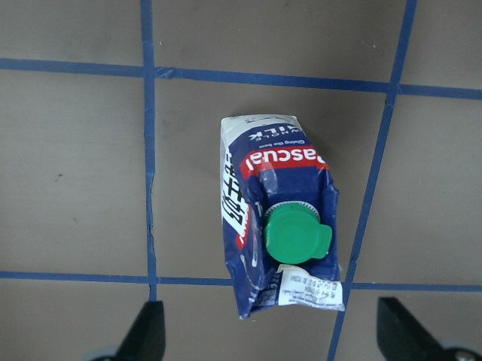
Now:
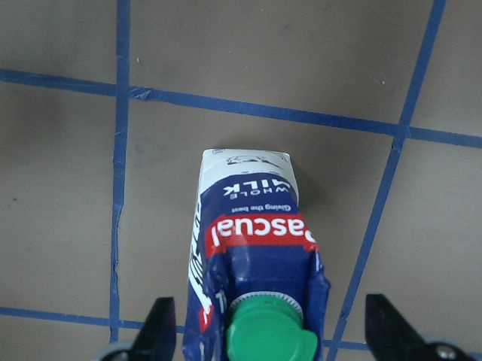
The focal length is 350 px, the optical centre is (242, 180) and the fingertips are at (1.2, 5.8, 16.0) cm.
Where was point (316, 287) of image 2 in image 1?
[328, 194]
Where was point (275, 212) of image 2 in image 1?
[293, 145]
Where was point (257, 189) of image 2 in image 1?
[276, 133]
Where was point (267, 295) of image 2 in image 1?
[292, 203]
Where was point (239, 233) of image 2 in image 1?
[267, 161]
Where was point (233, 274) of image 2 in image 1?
[265, 190]
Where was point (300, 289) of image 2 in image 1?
[316, 198]
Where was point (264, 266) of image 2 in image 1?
[288, 182]
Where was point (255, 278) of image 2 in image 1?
[282, 191]
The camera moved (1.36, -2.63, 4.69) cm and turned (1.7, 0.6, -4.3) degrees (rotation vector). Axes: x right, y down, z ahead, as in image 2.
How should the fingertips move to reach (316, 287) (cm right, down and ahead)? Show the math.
Match in image 1: (328, 194)
Lens distortion: small
Corrected for the turn = (328, 194) rotated by (-1.7, -0.6, 4.3) degrees = (323, 211)
Disparity in y = 211 - 287 = -76 px
Pixels from centre = 211 - 180 = 31 px
Depth = (focal length * move down - pixels from centre * move ahead) / disparity = (350 * (-2.63) - 31 * 4.69) / (-76) = (-920.5 - 145.39) / (-76) = -1065.89 / (-76) = 14.0 cm
Right of the camera = (x - centre x) * depth / focal length = (316 - 242) * 14.0 / 350 = 3.0 cm
Down from the camera = (y - centre y) * depth / focal length = (287 - 180) * 14.0 / 350 = 4.3 cm
From the fingertips = (right, down, depth) - fingertips = (3.0, 4.3, 14.0) - (1.2, 5.8, 16.0) = (1.8, -1.5, -2.0) cm
Between the fingers? maybe
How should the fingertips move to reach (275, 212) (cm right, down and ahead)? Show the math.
Match in image 1: (293, 145)
Lens distortion: small
Corrected for the turn = (293, 145) rotated by (-1.7, -0.6, 4.3) degrees = (291, 159)
Disparity in y = 159 - 212 = -53 px
Pixels from centre = 159 - 180 = -21 px
Depth = (focal length * move down - pixels from centre * move ahead) / disparity = (350 * (-2.63) - (-21) * 4.69) / (-53) = (-920.5 - (-98.49)) / (-53) = -822.01 / (-53) = 15.5 cm
Right of the camera = (x - centre x) * depth / focal length = (275 - 242) * 15.5 / 350 = 1.5 cm
Down from the camera = (y - centre y) * depth / focal length = (212 - 180) * 15.5 / 350 = 1.4 cm
From the fingertips = (right, down, depth) - fingertips = (1.5, 1.4, 15.5) - (1.2, 5.8, 16.0) = (0.3, -4.4, -0.5) cm
Between the fingers? no
